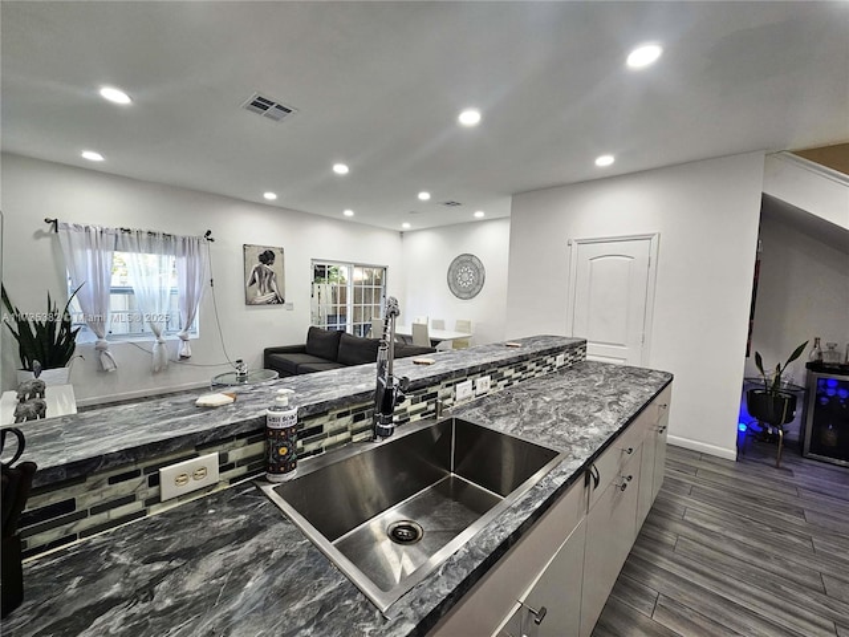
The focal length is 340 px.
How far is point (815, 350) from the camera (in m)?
3.137
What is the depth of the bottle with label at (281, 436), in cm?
87.7
